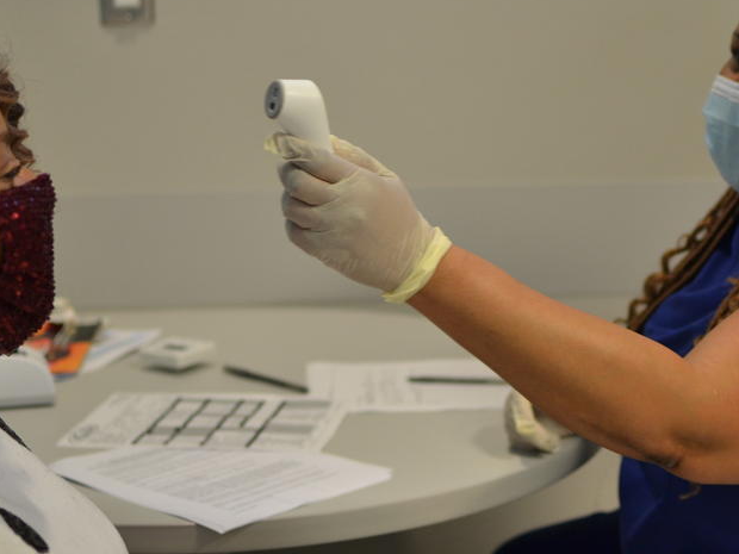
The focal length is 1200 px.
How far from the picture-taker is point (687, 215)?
2.22m

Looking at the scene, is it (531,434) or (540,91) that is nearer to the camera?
(531,434)

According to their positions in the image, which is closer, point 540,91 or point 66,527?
point 66,527

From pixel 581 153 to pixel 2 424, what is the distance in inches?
55.1

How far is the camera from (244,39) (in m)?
2.14

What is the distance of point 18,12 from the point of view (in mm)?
2111

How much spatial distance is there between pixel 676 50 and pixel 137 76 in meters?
0.97

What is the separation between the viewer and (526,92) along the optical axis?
86.1 inches

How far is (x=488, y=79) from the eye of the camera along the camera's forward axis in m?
2.18

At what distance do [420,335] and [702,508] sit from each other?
2.57ft

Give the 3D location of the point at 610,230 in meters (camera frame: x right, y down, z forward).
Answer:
(0.45, -0.09, 2.22)

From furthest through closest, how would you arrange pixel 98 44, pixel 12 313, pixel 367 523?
pixel 98 44, pixel 367 523, pixel 12 313

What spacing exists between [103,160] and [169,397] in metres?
0.72

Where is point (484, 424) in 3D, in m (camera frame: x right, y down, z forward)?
(0.14, 0.19, 1.50)

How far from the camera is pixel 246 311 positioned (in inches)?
85.5

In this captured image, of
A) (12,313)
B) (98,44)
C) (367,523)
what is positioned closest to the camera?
(12,313)

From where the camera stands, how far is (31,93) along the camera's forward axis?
2.15 meters

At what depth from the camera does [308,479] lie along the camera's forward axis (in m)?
1.30

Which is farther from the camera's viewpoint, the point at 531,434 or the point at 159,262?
the point at 159,262

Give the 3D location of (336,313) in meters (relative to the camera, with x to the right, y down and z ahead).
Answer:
(-0.06, 0.07, 2.14)

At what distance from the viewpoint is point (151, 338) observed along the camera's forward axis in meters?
1.94

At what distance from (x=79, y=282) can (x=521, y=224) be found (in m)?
0.82

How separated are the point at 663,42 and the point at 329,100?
0.61m
